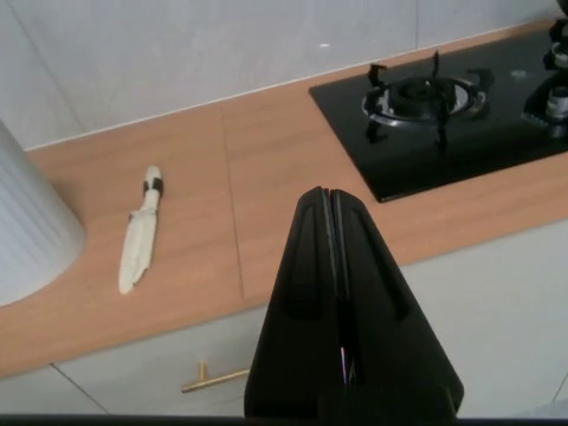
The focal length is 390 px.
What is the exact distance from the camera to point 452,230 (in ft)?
1.364

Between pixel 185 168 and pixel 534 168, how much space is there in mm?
502

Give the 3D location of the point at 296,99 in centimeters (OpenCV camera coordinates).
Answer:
(2.4, -22.1, 76.2)

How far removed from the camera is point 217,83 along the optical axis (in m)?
0.820

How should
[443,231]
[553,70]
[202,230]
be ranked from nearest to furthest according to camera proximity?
[443,231] < [202,230] < [553,70]

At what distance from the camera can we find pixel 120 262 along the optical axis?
1.601ft

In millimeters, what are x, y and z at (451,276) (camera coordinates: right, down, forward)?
(194, 74, 442)

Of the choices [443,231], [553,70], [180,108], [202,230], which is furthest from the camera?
[180,108]

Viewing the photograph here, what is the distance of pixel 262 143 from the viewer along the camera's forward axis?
65.2 centimetres

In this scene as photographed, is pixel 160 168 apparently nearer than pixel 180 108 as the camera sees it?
Yes

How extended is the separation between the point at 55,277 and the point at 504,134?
2.038 feet

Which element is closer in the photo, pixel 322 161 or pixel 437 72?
pixel 322 161

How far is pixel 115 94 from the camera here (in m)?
0.805

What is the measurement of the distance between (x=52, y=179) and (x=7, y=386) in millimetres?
406

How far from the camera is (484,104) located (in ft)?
1.957

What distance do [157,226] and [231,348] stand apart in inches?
7.50

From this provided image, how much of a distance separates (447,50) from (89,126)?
30.47 inches

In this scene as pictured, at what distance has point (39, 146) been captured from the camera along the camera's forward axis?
84.8 centimetres

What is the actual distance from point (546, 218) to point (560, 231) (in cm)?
4.7

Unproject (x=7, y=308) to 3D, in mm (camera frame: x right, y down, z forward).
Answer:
(-323, 111, 467)

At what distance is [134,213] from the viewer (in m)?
0.545

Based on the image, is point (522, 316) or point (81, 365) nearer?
point (81, 365)

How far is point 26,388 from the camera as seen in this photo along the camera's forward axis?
41.8cm
